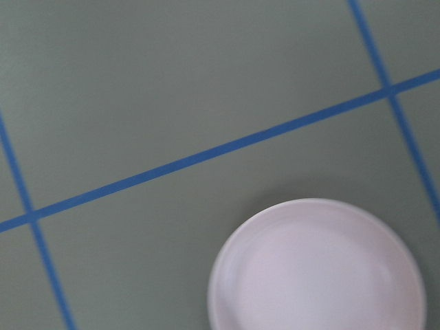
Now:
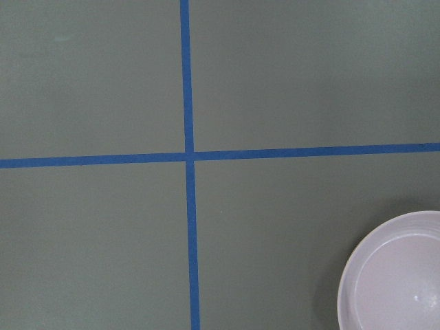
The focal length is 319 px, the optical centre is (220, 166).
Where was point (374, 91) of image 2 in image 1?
[167, 102]
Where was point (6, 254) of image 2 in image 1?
out of view
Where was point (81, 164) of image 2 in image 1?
out of view
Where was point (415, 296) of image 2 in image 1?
[266, 311]
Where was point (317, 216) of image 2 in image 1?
[142, 252]
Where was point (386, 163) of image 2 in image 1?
[200, 176]
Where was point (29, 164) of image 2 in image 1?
out of view
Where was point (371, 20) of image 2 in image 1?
[145, 28]
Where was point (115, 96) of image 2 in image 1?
out of view
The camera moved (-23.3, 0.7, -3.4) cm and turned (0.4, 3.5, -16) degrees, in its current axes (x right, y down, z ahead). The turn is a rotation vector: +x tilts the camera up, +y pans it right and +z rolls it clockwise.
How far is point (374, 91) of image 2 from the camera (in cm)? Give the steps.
Same point in image 1: (167, 102)
Lens distortion: small
Without the rotation = (167, 102) rotated by (-0.4, -3.5, 16) degrees = (167, 89)
Parallax in x = 167 - 374 = -207 px
Pixels from centre = 167 - 220 = -53 px
Depth = (focal length × move right - pixels from centre × move ahead) / parallax = (319 × (-23.3) - (-53) × (-3.4)) / (-207) = (-7432.7 - 180.2) / (-207) = -7612.9 / (-207) = 36.8 cm
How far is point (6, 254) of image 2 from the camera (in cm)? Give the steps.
Same point in image 1: out of view, so can't triangulate
Estimated depth ≈ 35.5 cm
